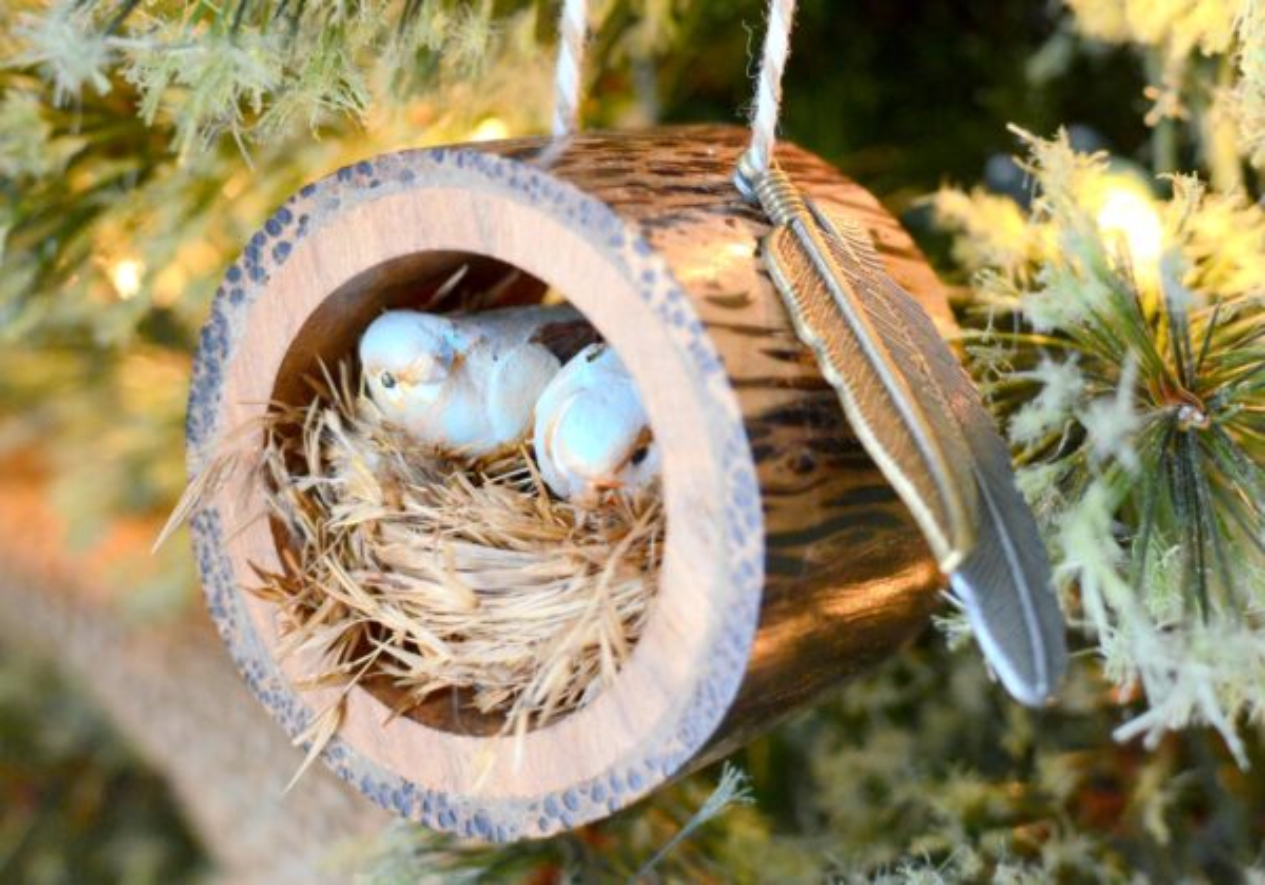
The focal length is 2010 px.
1. Does the wooden rim at (675, 407) or the small bird at (464, 374) sit farther from the camera?
That's the small bird.
2. Could you check which is nearer to the camera, the wooden log ornament at (713, 411) or the hollow log opening at (342, 357)?
Going with the wooden log ornament.
3. does the spot at (715, 561) exceed 0.3m in distance from the camera
no
